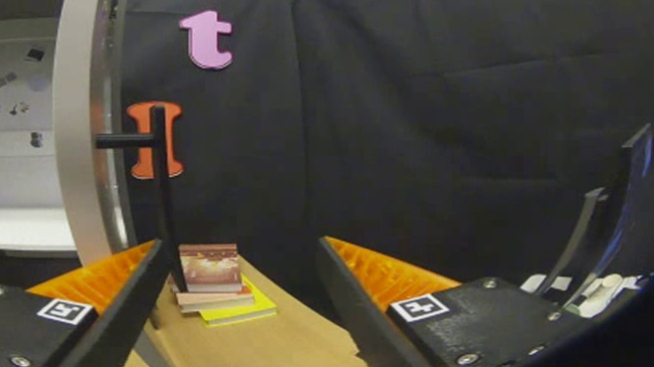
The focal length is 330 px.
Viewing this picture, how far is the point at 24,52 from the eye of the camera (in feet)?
0.489

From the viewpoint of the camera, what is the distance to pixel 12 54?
0.141 metres

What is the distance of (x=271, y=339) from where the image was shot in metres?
0.223

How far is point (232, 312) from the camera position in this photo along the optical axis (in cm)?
23.6

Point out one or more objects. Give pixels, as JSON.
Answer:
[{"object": "door", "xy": [88, 87]}, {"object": "black stand", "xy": [605, 226]}]

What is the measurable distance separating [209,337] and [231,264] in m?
0.085

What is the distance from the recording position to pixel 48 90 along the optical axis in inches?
6.92

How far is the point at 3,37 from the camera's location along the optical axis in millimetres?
129

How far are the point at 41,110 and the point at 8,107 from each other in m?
0.033

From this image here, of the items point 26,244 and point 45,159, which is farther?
point 45,159

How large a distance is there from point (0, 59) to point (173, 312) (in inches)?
11.75

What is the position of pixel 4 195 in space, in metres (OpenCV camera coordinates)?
(-0.275, 0.032, 0.171)

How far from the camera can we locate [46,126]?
0.185 meters

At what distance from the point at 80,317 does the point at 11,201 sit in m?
0.252

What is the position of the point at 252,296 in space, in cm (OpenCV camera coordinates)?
(-5.4, 10.8, 24.3)

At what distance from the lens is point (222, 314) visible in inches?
9.14
